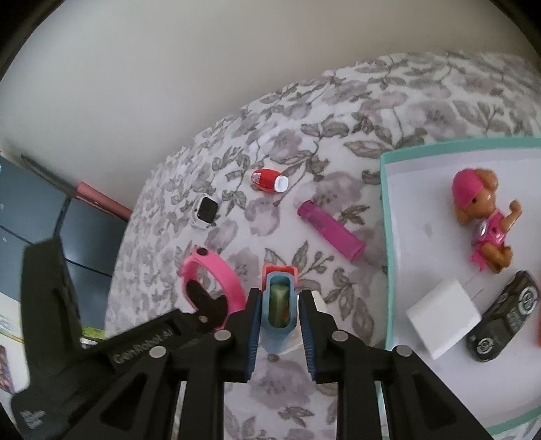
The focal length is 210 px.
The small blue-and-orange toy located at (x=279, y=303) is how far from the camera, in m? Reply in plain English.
The range from the camera to the small blue-and-orange toy located at (x=279, y=303) is 0.109 metres.

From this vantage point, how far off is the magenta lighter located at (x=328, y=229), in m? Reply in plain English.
The magenta lighter located at (x=328, y=229) appears at a camera distance of 0.193 metres.

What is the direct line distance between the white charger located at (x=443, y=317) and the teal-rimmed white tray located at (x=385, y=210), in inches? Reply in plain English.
The 3D distance between the white charger located at (x=443, y=317) and the teal-rimmed white tray located at (x=385, y=210) comes to 3.5 inches.

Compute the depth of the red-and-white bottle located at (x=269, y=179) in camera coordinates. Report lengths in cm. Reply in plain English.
In camera coordinates, the red-and-white bottle located at (x=269, y=179) has a depth of 25.4 centimetres.

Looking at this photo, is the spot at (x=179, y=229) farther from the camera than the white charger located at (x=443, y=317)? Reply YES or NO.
YES

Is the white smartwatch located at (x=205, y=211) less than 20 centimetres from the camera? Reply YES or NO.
NO

